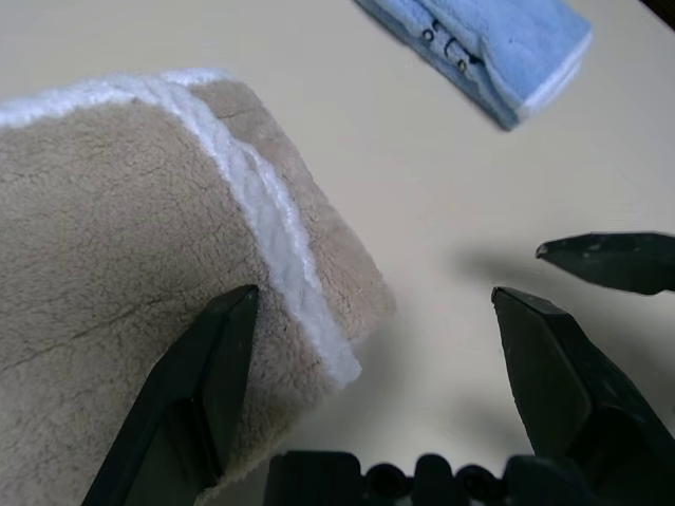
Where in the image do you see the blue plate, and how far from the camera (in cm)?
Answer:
I can't tell, because I don't see any blue plate.
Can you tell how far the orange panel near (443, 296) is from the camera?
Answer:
This photo doesn't show any orange panel.
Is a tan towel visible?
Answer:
Yep
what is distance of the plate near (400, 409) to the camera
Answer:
I can't see the plate here.
